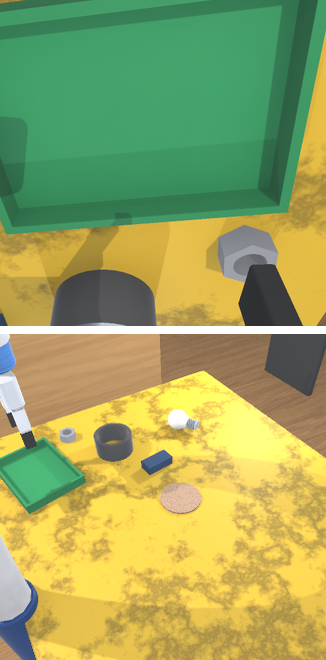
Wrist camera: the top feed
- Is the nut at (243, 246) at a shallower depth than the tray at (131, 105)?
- no
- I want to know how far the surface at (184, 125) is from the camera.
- 22.5 cm
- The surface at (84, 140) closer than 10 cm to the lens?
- no
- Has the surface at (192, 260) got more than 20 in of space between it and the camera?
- no
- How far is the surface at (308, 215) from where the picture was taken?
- 28.4 cm
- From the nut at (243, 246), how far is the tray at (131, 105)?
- 13.4 cm
